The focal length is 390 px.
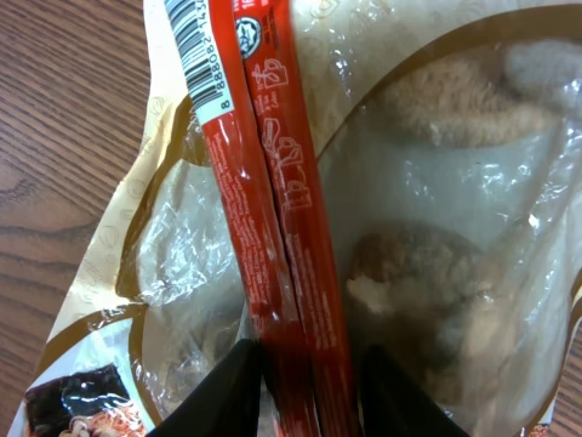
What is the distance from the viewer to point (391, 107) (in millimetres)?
88

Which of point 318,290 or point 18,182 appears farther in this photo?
point 18,182

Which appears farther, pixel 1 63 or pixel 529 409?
pixel 1 63

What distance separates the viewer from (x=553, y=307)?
3.25 inches

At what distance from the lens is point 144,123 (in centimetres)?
12.4

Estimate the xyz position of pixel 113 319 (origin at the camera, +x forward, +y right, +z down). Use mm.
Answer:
(111, -49, 28)

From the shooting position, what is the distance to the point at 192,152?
107 millimetres

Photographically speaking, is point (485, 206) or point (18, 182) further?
point (18, 182)

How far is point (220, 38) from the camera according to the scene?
77mm

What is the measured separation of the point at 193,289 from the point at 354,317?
0.140ft

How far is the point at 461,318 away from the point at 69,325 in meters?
0.10

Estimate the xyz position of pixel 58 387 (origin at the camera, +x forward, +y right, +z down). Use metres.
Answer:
(0.111, -0.064, 0.047)

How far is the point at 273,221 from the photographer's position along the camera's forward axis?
0.08 meters

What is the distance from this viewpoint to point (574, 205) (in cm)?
7.9

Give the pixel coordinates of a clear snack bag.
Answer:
(464, 182)

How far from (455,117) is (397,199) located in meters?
0.02

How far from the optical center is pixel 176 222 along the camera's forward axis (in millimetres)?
107

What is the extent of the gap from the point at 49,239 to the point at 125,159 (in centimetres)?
4.6
